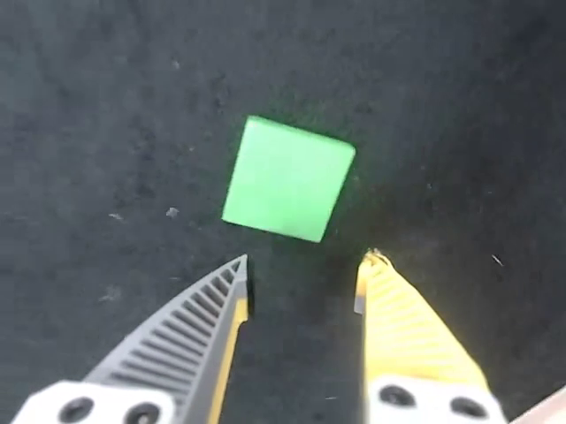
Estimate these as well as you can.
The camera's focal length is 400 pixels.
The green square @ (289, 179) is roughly 1.4 inches across.
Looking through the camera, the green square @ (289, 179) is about 5.1 inches away.
